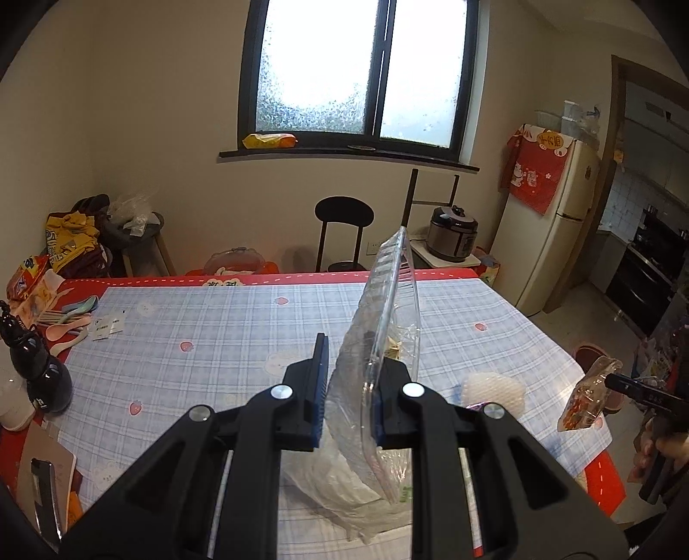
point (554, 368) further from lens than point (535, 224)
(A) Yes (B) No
(B)
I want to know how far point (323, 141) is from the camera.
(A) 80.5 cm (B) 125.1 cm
(B)
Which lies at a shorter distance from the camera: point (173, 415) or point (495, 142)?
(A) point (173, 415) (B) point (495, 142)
(A)
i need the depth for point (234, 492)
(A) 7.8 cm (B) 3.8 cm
(B)
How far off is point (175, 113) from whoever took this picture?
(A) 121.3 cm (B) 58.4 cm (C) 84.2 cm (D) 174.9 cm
(C)
